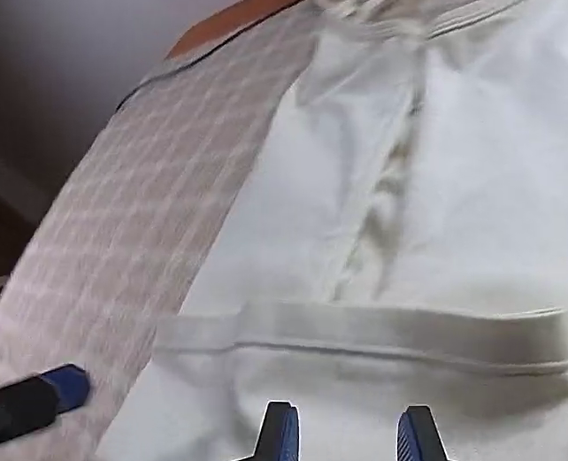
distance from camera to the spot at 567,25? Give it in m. That's 0.200 m.
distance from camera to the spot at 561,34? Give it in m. That's 0.199 m.
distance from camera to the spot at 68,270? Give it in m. That's 0.398 m.
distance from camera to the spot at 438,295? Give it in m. That's 0.162 m.
